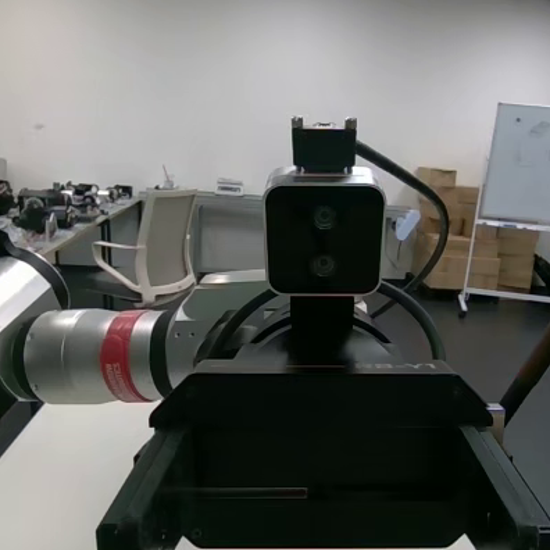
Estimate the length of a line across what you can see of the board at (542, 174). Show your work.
True size ≈ 87.4 cm
Edges: (539, 223), (548, 105)
Size in the image = sqrt((548 - 539)^2 + (223 - 105)^2) = 118 px
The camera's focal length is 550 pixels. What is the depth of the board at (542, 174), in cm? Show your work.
Depth = focal length * true size / size in the image = 550 * 87.4 / 118 = 407.4 cm
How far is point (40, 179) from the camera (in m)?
4.815
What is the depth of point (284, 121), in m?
4.881
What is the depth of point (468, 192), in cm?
496.4
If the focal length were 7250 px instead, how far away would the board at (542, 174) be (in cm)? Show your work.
Depth = focal length * true size / size in the image = 7250 * 87.4 / 118 = 5369.9 cm
